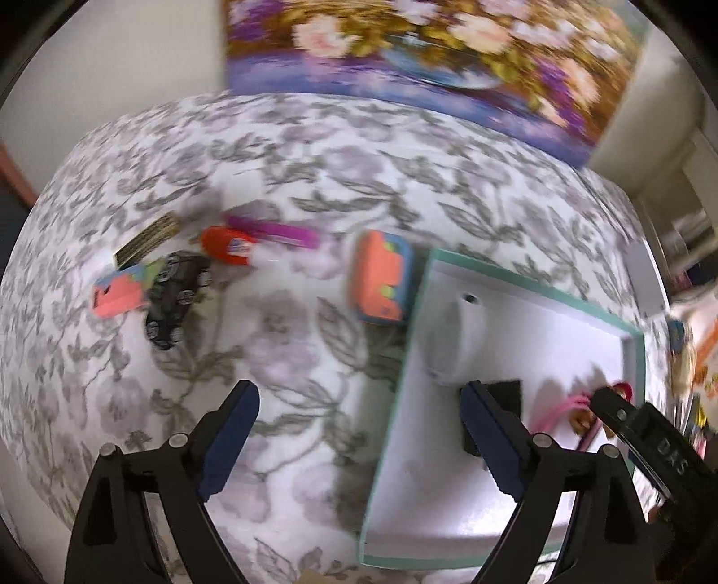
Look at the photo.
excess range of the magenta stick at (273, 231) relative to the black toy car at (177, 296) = 5.7 cm
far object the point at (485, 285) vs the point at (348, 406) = the point at (485, 285)
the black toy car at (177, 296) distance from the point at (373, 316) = 13.3 cm
